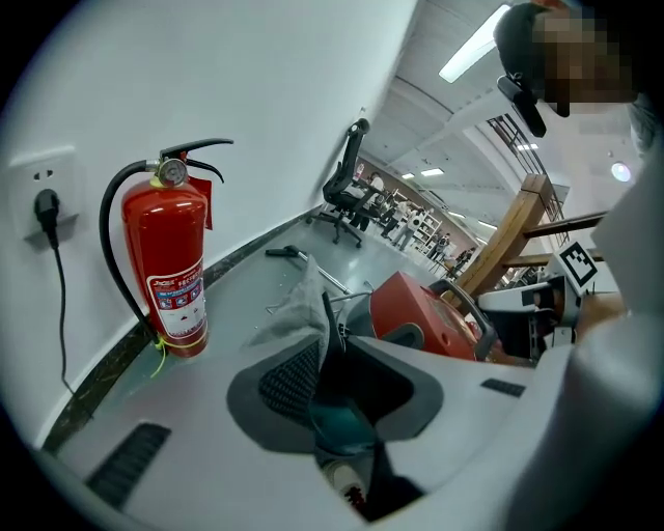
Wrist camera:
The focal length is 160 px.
In the real scene, the surface at [360, 252] and the surface at [238, 328] are separated by 55.2 in, point to point.
The estimated depth of the surface at [238, 328] from the camera is 17.0 in.
The distance of the surface at [439, 316] from the surface at [322, 163] is about 51.2 in.
The camera depth at the surface at [455, 149] is 95.1 in.
